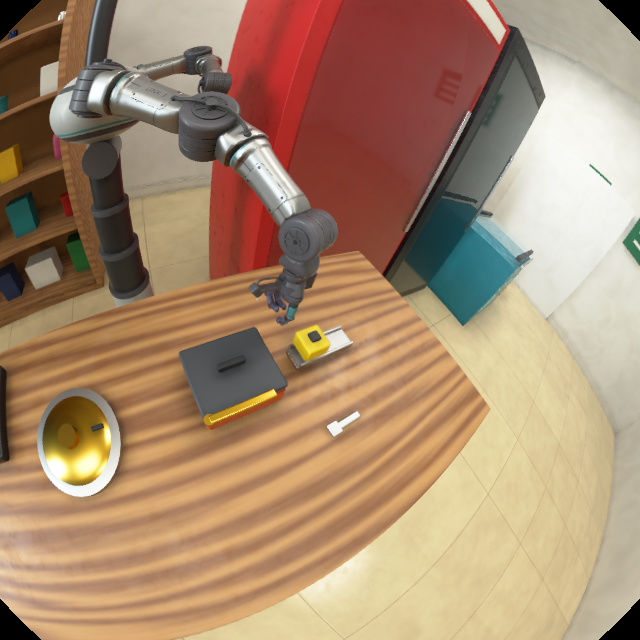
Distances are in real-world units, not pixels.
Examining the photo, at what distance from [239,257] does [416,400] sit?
0.824m

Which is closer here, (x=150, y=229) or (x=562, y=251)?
(x=150, y=229)

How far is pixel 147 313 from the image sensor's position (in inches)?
17.53

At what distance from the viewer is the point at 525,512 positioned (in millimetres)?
1034

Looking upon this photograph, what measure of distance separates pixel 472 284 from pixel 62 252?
328.5 cm

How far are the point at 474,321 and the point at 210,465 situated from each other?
2493 millimetres

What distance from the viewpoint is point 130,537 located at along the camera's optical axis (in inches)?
7.92

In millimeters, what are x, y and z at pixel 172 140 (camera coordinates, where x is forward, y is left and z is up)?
(1722, 1403, 1707)

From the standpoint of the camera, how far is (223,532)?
0.262 meters

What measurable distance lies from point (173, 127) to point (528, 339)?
3498mm

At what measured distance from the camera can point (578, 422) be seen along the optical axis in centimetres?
177.5

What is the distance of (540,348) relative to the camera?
2.365 metres

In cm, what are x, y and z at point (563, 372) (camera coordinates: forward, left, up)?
(226.4, -325.9, -70.3)

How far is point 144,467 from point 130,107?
0.533 metres

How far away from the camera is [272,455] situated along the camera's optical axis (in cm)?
36.3

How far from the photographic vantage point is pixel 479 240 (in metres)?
1.698

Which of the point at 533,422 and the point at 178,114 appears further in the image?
the point at 533,422

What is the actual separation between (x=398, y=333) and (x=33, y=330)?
203.6 cm

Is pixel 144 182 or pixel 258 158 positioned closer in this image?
pixel 258 158

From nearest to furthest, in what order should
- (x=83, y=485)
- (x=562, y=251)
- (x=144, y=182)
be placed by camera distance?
(x=83, y=485) → (x=144, y=182) → (x=562, y=251)

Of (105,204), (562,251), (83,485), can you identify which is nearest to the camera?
(83,485)

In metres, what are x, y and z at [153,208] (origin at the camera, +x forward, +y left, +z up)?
(1.890, 1.566, 1.049)

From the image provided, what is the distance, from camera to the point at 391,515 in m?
0.338
